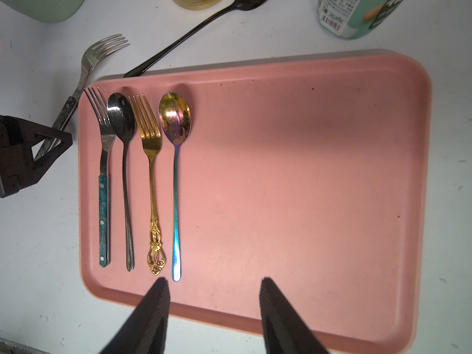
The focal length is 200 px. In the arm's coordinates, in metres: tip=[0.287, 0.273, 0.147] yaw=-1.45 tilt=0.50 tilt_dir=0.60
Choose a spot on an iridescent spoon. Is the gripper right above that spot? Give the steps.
Iridescent spoon: at (175, 183)
Going straight down, the gripper lands at: (244, 220)
Error right in the image ≈ -0.083 m
Error up in the image ≈ 0.038 m
Image right, in the arm's axes = (cos(yaw), sin(yaw)) = (cos(-1.45), sin(-1.45)) = (0.121, -0.993)
Image up, in the arm's axes = (-sin(yaw), cos(yaw)) = (0.993, 0.121)
Move = error right × image right + error up × image up = -0.083 × (0.121, -0.993) + 0.038 × (0.993, 0.121) = (0.028, 0.087) m
Goal = tip + move = (0.287, 0.273) + (0.028, 0.087) = (0.315, 0.360) m
Length of the move = √(0.028² + 0.087²) = 0.091 m
Lined up (within 0.02 m)? 0.091 ≥ 0.02, so no
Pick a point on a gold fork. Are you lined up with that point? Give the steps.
Gold fork: at (151, 171)
Going straight down, the gripper lands at: (244, 220)
Error right in the image ≈ -0.116 m
Error up in the image ≈ 0.052 m
Image right, in the arm's axes = (cos(yaw), sin(yaw)) = (cos(-1.45), sin(-1.45)) = (0.121, -0.993)
Image up, in the arm's axes = (-sin(yaw), cos(yaw)) = (0.993, 0.121)
Move = error right × image right + error up × image up = -0.116 × (0.121, -0.993) + 0.052 × (0.993, 0.121) = (0.038, 0.121) m
Goal = tip + move = (0.287, 0.273) + (0.038, 0.121) = (0.325, 0.394) m
Length of the move = √(0.038² + 0.121²) = 0.127 m
Lined up (within 0.02 m)? 0.127 ≥ 0.02, so no
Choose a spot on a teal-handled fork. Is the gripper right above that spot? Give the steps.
Teal-handled fork: at (104, 183)
Going straight down, the gripper lands at: (244, 220)
Error right in the image ≈ -0.181 m
Error up in the image ≈ 0.037 m
Image right, in the arm's axes = (cos(yaw), sin(yaw)) = (cos(-1.45), sin(-1.45)) = (0.121, -0.993)
Image up, in the arm's axes = (-sin(yaw), cos(yaw)) = (0.993, 0.121)
Move = error right × image right + error up × image up = -0.181 × (0.121, -0.993) + 0.037 × (0.993, 0.121) = (0.015, 0.184) m
Goal = tip + move = (0.287, 0.273) + (0.015, 0.184) = (0.302, 0.457) m
Length of the move = √(0.015² + 0.184²) = 0.185 m
Lined up (within 0.02 m)? 0.185 ≥ 0.02, so no
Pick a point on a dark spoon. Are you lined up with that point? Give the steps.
Dark spoon: at (126, 171)
Going straight down, the gripper lands at: (244, 220)
Error right in the image ≈ -0.153 m
Error up in the image ≈ 0.053 m
Image right, in the arm's axes = (cos(yaw), sin(yaw)) = (cos(-1.45), sin(-1.45)) = (0.121, -0.993)
Image up, in the arm's axes = (-sin(yaw), cos(yaw)) = (0.993, 0.121)
Move = error right × image right + error up × image up = -0.153 × (0.121, -0.993) + 0.053 × (0.993, 0.121) = (0.034, 0.158) m
Goal = tip + move = (0.287, 0.273) + (0.034, 0.158) = (0.321, 0.431) m
Length of the move = √(0.034² + 0.158²) = 0.162 m
Lined up (within 0.02 m)? 0.162 ≥ 0.02, so no
